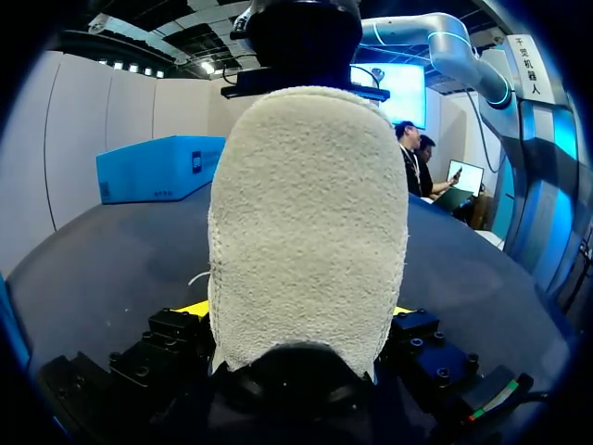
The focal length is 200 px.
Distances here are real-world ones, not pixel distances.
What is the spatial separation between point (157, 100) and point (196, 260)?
2650 mm

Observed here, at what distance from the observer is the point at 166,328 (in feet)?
0.19

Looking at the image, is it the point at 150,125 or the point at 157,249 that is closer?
the point at 157,249

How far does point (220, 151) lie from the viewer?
0.61 meters

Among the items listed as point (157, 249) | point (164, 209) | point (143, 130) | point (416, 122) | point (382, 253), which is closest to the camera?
point (382, 253)

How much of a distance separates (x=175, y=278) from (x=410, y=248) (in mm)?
276

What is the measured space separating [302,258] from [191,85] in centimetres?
292.3

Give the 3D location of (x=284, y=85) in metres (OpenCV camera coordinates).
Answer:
(-0.007, -0.103, 0.116)

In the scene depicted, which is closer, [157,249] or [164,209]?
[157,249]

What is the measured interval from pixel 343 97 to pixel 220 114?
108.28 inches

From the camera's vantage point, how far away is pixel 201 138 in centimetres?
43.9

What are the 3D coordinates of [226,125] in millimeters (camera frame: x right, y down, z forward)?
(-892, -1329, 2214)

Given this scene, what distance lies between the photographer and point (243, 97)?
6.730 ft

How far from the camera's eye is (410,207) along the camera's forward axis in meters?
0.41

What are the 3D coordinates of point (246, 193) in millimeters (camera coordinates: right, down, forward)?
(-14, -10, 55)

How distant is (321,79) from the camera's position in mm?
112

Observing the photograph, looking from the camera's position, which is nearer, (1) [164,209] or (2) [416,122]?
(1) [164,209]

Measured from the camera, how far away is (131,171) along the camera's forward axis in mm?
324

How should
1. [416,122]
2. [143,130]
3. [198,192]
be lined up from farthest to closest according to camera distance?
[143,130]
[416,122]
[198,192]

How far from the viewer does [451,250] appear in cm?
22.2

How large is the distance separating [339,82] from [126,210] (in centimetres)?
44.6

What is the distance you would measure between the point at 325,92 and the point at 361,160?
2.6cm

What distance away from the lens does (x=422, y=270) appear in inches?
7.15
